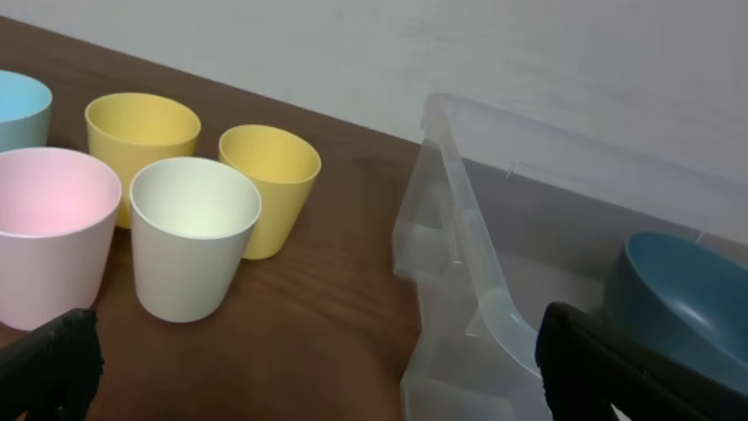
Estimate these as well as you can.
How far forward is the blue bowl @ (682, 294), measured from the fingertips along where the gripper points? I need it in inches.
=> 8.5in.
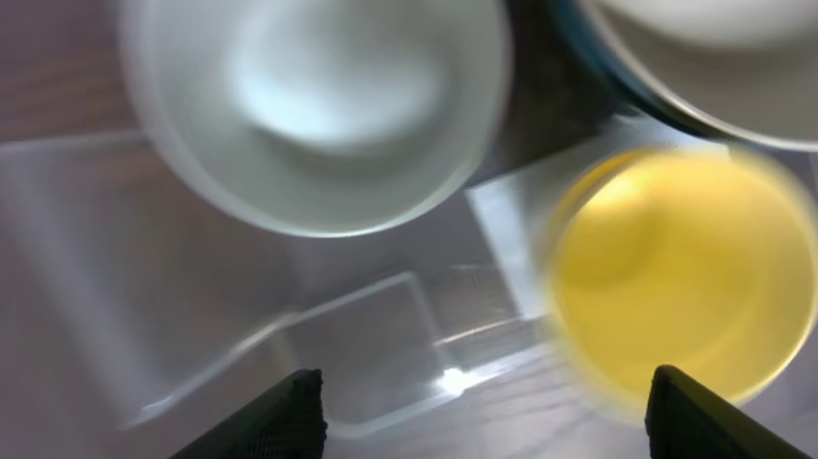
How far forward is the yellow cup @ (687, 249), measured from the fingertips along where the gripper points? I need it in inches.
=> 3.4in.
